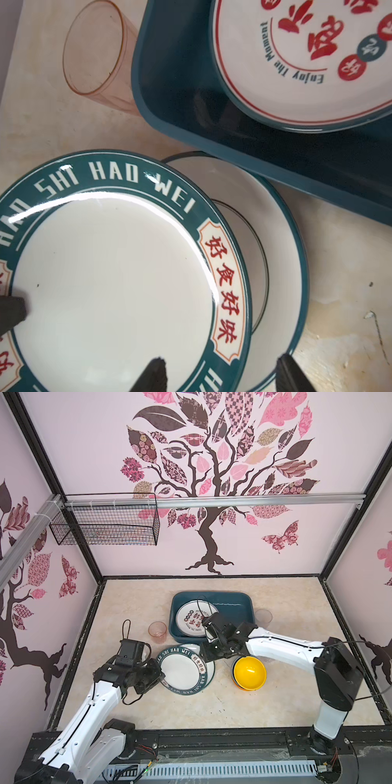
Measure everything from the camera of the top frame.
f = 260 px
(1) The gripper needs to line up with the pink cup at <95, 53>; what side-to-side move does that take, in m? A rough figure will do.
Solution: left: 0.10 m
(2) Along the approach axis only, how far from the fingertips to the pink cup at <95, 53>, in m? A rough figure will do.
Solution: 0.19 m
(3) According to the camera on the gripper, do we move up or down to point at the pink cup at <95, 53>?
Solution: up
